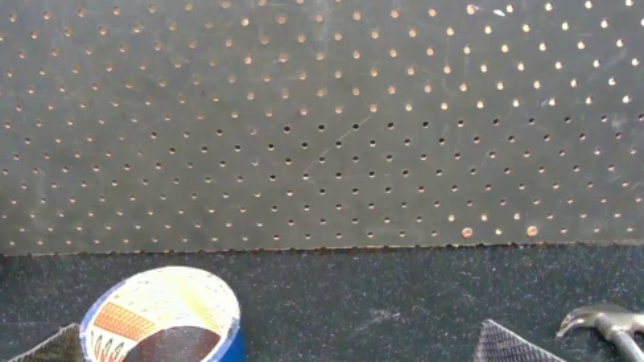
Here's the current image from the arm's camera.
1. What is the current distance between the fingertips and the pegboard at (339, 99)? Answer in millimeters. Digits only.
243
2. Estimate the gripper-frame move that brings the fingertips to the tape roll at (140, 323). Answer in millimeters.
96 left, then 137 down, then 138 forward
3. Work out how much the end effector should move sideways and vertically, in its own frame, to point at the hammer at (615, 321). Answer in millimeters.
205 right, then 120 down
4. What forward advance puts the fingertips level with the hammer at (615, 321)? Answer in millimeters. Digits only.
127
